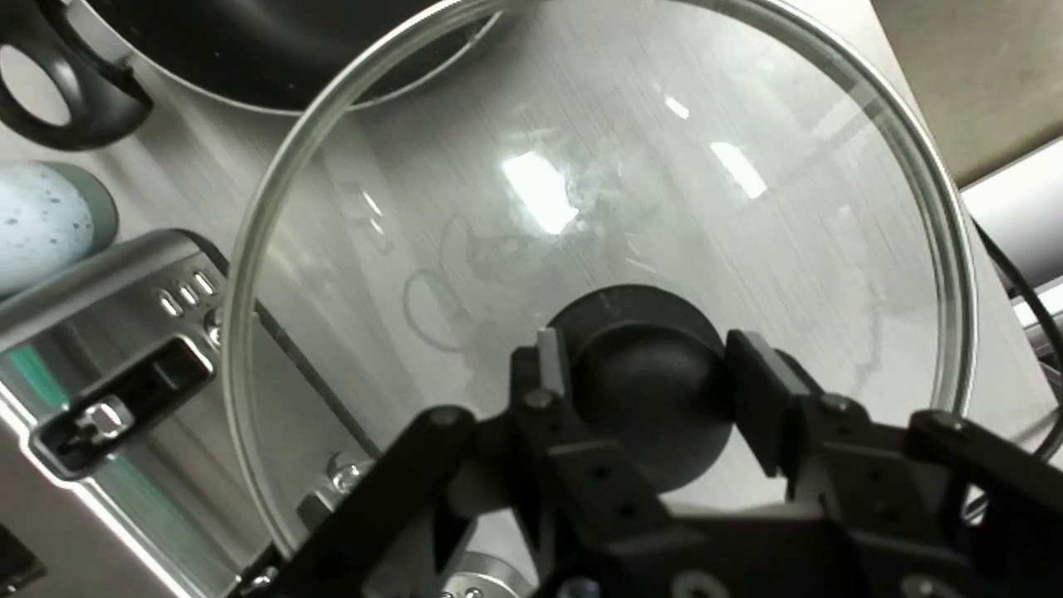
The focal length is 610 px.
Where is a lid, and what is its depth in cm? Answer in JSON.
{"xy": [662, 144], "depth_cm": 37.2}
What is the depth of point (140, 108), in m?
0.324
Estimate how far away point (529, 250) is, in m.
0.404
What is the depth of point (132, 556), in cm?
32.6
